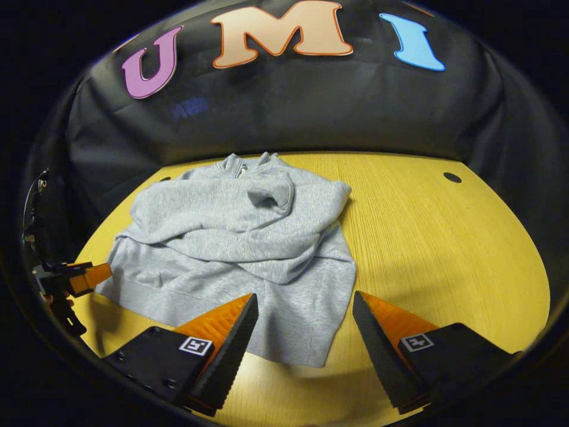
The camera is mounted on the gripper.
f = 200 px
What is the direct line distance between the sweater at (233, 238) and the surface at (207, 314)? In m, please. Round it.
0.14 m
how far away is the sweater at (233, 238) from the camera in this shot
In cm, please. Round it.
23 cm
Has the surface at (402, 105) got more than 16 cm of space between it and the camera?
yes
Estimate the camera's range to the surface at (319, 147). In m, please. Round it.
0.53 m
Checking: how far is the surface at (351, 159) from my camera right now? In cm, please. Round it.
47 cm
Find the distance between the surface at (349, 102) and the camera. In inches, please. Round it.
16 in
